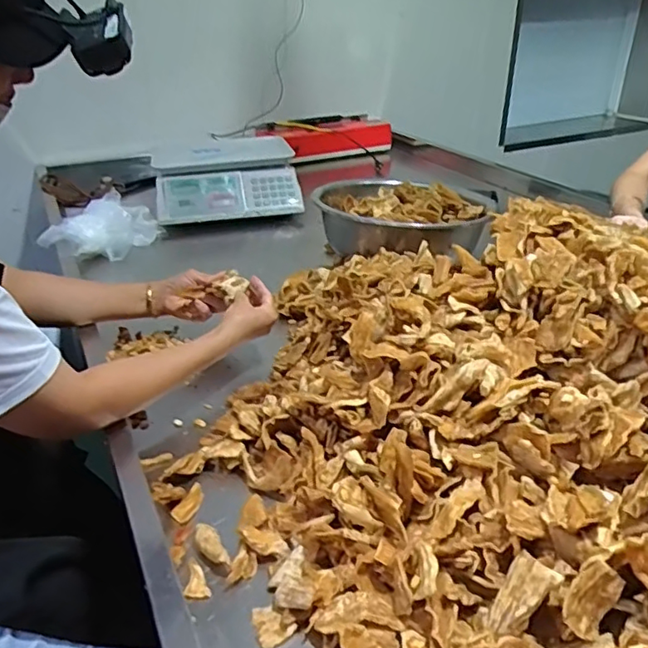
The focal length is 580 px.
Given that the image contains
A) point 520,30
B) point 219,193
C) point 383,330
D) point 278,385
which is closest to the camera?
point 383,330

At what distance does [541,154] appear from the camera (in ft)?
8.213

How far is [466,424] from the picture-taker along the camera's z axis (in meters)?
0.578

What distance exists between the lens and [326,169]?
1684 millimetres

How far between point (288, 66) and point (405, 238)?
1034mm

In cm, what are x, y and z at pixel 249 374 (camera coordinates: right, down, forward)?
(-10.4, 7.1, 81.9)

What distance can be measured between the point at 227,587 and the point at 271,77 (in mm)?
1589

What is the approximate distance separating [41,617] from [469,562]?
433mm

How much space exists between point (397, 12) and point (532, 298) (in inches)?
63.91

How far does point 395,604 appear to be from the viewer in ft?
1.542

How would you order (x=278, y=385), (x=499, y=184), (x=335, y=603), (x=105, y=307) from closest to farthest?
(x=335, y=603) → (x=278, y=385) → (x=105, y=307) → (x=499, y=184)

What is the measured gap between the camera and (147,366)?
2.116 ft

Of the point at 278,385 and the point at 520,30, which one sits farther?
the point at 520,30

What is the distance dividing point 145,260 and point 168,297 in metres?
0.440

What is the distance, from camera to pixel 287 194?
1374mm

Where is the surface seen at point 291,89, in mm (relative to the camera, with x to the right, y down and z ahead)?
(-103, -733, 1822)

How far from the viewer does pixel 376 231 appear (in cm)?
101.3

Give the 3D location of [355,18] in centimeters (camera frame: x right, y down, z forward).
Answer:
(9.9, -96.9, 185.2)

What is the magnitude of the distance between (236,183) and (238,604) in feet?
3.319

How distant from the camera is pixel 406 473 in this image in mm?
525

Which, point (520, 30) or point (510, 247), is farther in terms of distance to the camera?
point (520, 30)

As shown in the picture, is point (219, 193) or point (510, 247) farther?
point (219, 193)

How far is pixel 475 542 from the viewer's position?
48.0 cm
